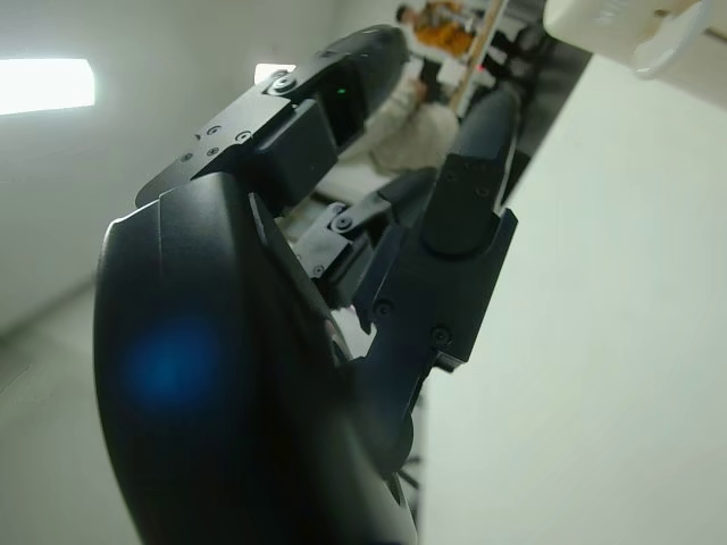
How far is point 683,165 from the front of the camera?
0.262 metres

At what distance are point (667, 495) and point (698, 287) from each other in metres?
0.130

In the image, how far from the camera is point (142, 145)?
2779 millimetres

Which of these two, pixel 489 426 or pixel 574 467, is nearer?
pixel 574 467

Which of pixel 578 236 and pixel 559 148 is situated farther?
pixel 559 148

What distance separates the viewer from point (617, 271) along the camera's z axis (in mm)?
298

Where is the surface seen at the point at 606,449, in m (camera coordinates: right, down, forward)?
(0.186, 0.137, 0.246)

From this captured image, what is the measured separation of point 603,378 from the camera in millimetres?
272

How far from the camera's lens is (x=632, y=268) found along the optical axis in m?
0.281

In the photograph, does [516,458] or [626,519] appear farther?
[516,458]

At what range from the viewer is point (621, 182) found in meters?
0.332

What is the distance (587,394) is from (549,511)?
0.337 ft

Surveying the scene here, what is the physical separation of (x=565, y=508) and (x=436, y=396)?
42.9 centimetres

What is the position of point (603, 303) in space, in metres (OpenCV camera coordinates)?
(0.223, 0.036, 0.301)

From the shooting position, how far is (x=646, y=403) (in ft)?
0.741

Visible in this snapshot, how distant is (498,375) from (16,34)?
112.14 inches

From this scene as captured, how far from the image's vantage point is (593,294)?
1.048ft

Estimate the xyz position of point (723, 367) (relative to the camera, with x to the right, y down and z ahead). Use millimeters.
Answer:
(209, 59, 184)

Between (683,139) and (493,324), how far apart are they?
331mm

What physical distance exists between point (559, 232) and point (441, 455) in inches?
15.55

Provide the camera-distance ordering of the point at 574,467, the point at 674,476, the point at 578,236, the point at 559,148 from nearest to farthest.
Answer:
the point at 674,476 < the point at 574,467 < the point at 578,236 < the point at 559,148

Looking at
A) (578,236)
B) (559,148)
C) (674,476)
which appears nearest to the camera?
(674,476)

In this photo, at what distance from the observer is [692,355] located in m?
0.205
